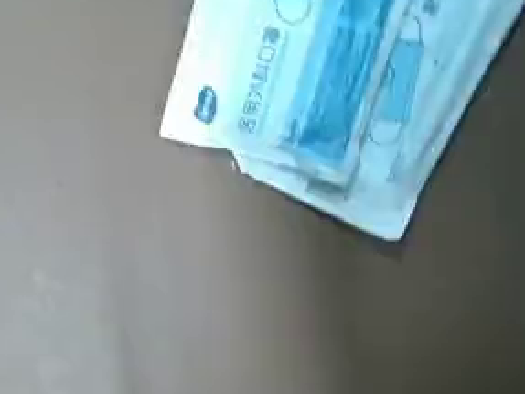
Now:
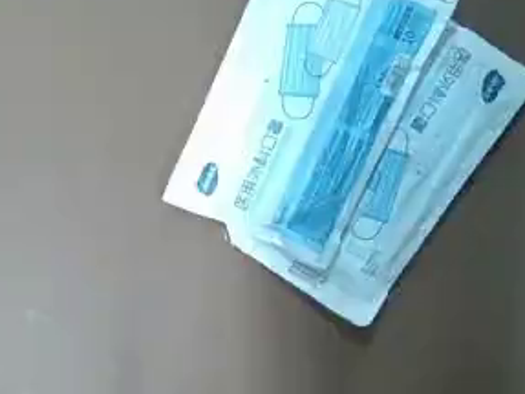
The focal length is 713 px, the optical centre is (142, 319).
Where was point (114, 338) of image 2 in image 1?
[130, 291]
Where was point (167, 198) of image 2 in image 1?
[164, 133]
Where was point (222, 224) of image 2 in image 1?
[227, 152]
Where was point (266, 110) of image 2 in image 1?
[259, 18]
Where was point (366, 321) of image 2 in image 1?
[396, 234]
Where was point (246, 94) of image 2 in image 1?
[234, 3]
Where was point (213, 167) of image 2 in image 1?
[209, 91]
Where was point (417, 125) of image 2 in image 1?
[429, 8]
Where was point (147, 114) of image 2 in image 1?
[128, 43]
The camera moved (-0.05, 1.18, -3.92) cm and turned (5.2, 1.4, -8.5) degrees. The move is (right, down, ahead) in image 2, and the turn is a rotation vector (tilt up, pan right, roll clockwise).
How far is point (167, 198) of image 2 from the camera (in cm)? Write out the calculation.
Same point in image 1: (164, 133)
Lens distortion: small
With the camera's turn undone = (164, 133) rotated by (-5.2, -1.4, 8.5) degrees = (168, 204)
Disparity in y = 204 − 198 = 6 px, too small to triangulate
Estimated depth ≈ 59.5 cm
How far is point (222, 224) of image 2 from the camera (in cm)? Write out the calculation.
Same point in image 1: (227, 152)
Lens distortion: small
With the camera's turn undone = (227, 152) rotated by (-5.2, -1.4, 8.5) degrees = (227, 232)
Disparity in y = 232 − 224 = 8 px, too small to triangulate
Estimated depth ≈ 59.8 cm
